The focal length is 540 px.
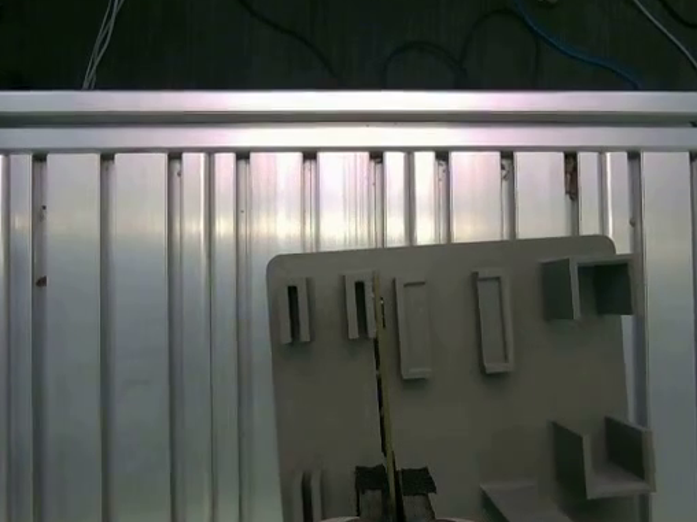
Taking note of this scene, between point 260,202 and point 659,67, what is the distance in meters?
1.211

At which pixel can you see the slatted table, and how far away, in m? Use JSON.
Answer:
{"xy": [100, 358], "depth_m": 0.317}

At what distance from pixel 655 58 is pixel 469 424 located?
1.208 m

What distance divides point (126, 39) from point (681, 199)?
1177 mm

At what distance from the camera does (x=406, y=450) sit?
30.7cm

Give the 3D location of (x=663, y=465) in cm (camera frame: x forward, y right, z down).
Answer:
(31.7, 19.1, 12.4)

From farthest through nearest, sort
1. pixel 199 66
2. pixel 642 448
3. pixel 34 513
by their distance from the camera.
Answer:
pixel 199 66, pixel 34 513, pixel 642 448

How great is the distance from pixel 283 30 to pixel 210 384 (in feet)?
3.400

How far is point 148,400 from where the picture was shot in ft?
1.033

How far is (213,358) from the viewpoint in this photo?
1.044 feet

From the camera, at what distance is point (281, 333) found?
0.294 metres

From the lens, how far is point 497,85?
1181 millimetres

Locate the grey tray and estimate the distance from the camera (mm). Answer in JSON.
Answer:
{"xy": [498, 414], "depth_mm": 310}

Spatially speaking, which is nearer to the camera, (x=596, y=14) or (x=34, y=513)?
(x=34, y=513)

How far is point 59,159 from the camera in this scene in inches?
12.75

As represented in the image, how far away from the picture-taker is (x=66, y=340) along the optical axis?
31.7 centimetres

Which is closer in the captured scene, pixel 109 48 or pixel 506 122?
pixel 506 122

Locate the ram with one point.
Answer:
(382,400)

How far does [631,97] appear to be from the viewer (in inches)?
13.09

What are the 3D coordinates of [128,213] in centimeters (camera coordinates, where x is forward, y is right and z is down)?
(32.3, -13.0, -2.8)
